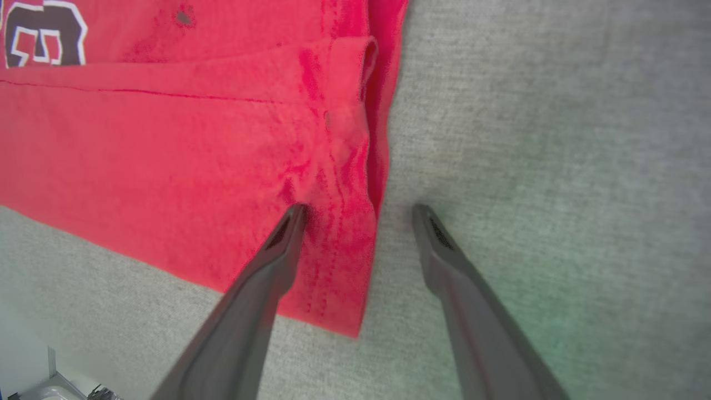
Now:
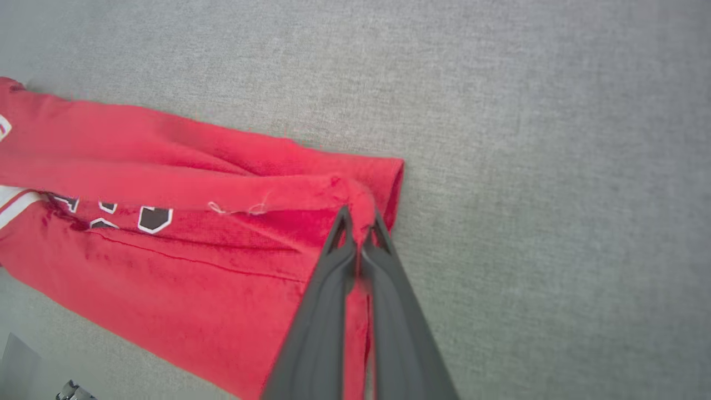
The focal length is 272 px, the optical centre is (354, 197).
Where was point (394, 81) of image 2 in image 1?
out of view
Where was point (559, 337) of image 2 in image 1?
[617, 381]
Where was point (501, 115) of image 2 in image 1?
[573, 25]
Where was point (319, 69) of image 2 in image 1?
out of view
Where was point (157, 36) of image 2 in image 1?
out of view
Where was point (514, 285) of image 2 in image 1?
[563, 315]
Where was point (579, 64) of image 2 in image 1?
out of view
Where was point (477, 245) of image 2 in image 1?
[511, 258]
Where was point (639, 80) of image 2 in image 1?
out of view
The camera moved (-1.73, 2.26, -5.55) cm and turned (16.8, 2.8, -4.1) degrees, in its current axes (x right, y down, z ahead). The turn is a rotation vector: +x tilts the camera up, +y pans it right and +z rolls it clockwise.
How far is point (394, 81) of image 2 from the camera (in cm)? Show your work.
Match in image 1: out of view, so can't triangulate
Depth by eye ≈ 15.8 cm
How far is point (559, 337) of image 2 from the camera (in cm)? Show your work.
Match in image 1: (617, 381)
Lens distortion: too large to triangulate
Depth by eye ≈ 11.9 cm
